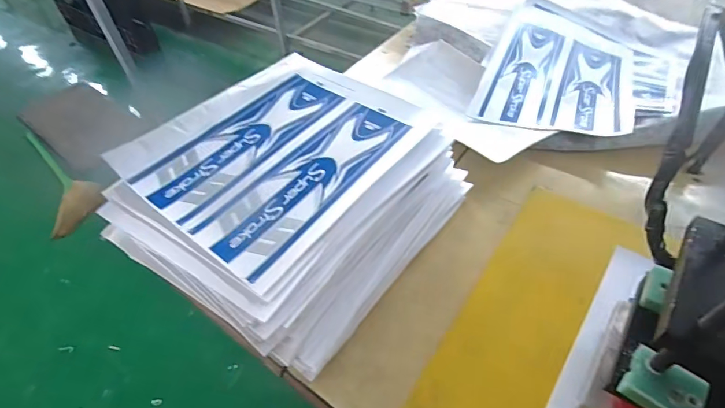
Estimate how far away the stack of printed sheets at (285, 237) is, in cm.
51.1
